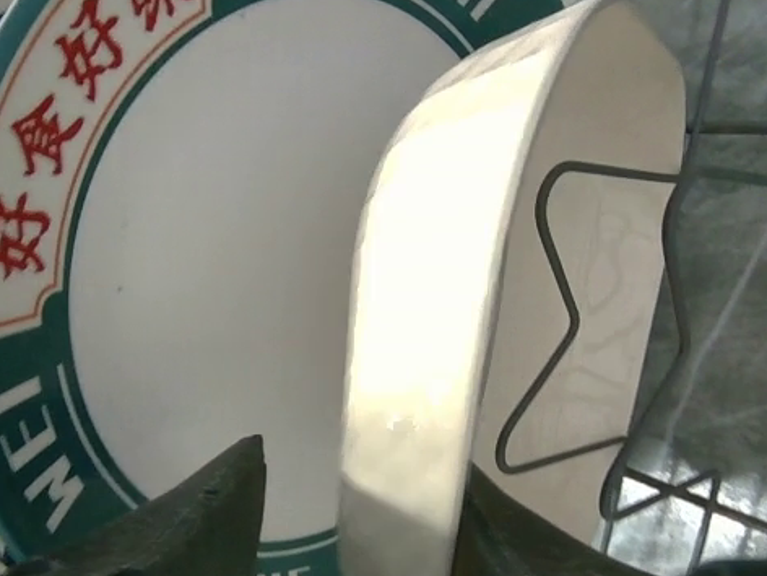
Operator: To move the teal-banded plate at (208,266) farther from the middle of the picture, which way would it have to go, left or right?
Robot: Left.
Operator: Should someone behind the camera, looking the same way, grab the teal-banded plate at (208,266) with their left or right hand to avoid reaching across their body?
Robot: Left.
